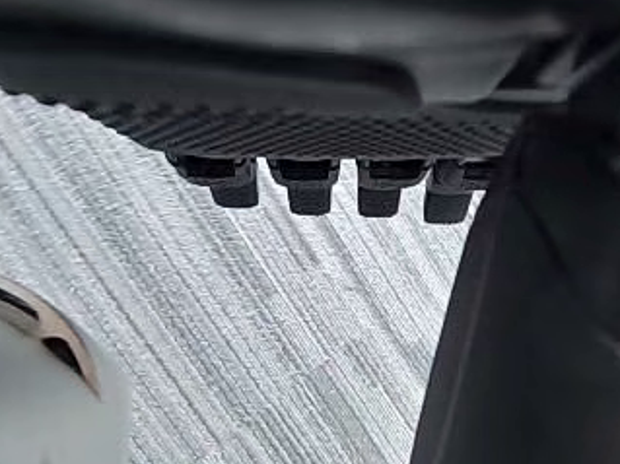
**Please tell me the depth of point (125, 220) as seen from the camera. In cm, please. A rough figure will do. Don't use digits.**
sixty centimetres

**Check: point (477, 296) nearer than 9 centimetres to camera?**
yes

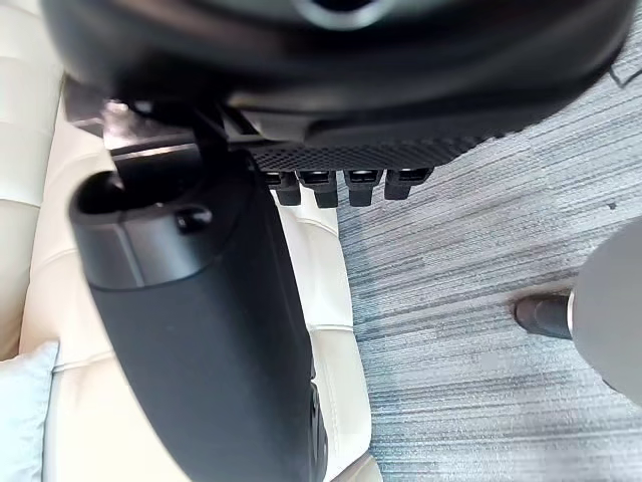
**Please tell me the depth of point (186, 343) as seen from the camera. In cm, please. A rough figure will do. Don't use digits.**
six centimetres

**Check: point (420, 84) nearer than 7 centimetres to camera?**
yes

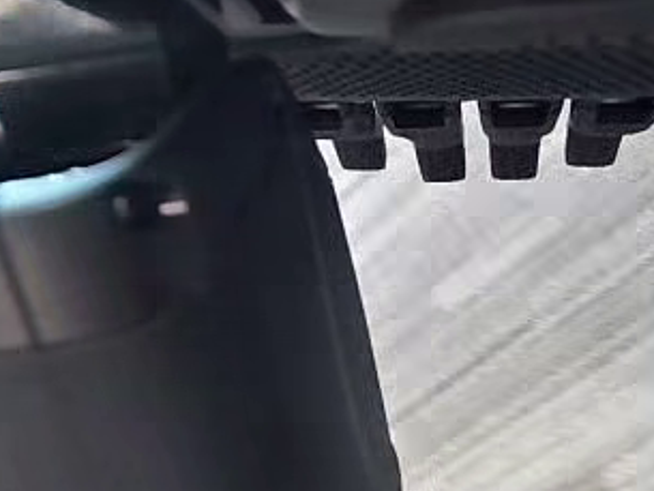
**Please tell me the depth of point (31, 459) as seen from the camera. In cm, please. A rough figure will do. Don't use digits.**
five centimetres

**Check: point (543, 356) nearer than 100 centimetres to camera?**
yes

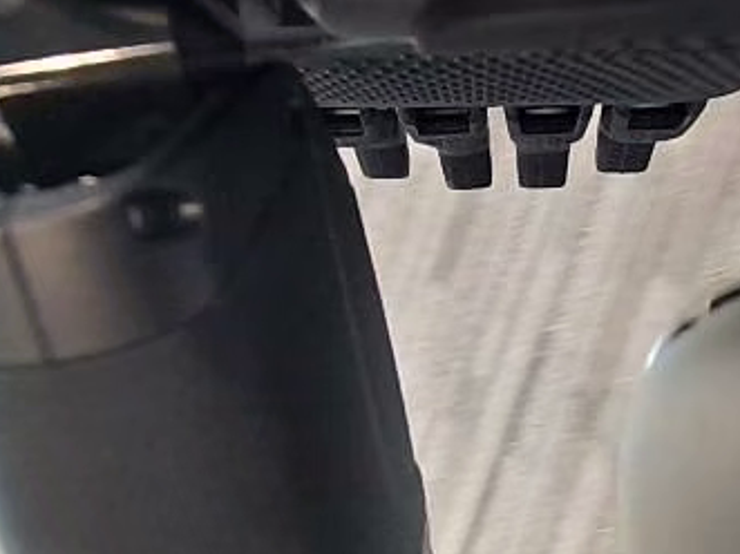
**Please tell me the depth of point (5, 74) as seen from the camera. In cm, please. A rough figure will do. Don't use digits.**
four centimetres

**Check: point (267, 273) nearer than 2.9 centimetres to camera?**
no

